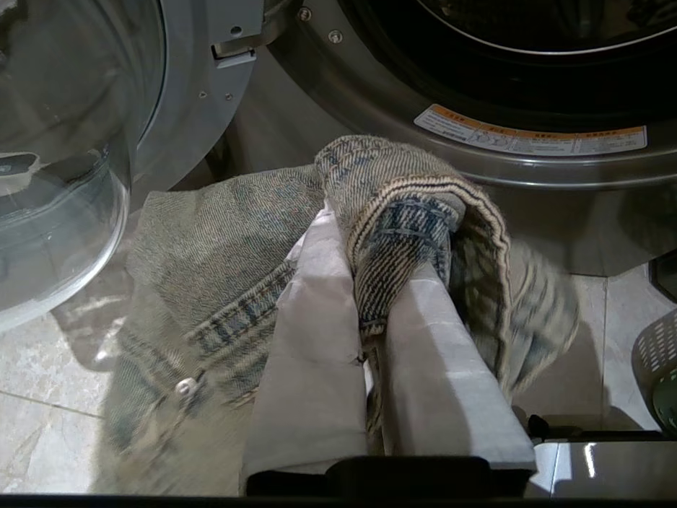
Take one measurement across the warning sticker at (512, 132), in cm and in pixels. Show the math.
Actual size ≈ 24.8 cm
Edges: (414, 122), (646, 146)
Apparent size = √((646 − 414)² + (146 − 122)²) = 233 px
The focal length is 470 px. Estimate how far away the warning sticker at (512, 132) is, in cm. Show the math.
Distance from the camera = focal length × actual size ÷ apparent size = 470 × 24.8 ÷ 233 = 50.0 cm
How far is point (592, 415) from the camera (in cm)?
74.0
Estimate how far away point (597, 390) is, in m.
0.754
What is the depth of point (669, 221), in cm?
59.9
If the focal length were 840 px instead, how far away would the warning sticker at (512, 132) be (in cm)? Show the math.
Distance from the camera = focal length × actual size ÷ apparent size = 840 × 24.8 ÷ 233 = 89.4 cm
